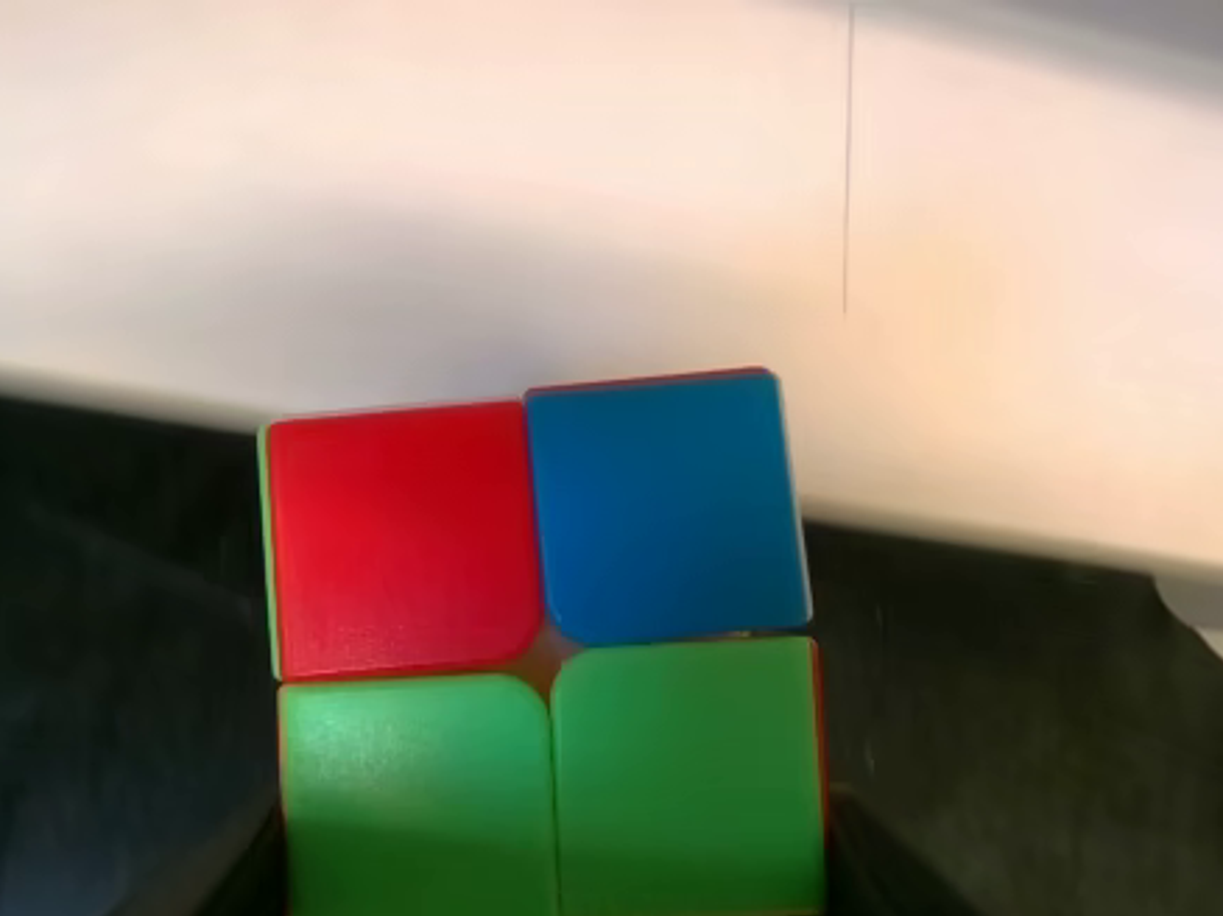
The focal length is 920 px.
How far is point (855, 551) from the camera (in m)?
0.31
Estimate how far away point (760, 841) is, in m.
0.08
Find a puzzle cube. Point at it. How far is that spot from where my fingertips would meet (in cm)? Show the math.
Where the fingertips would meet: pixel (559, 792), depth: about 9.9 cm
Puzzle cube: pixel (657, 451), depth: about 8.5 cm
Forward = object depth - fingertip depth = 8.5 - 9.9 = -1.4 cm
Right of the fingertips: about 0.9 cm
Down from the fingertips: about -3.6 cm
Straight-line distance = sqrt(forward^2 + right^2 + down^2) = sqrt((-1.4)^2 + 0.9^2 + (-3.6)^2) = 4.0 cm
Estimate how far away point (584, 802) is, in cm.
8.0
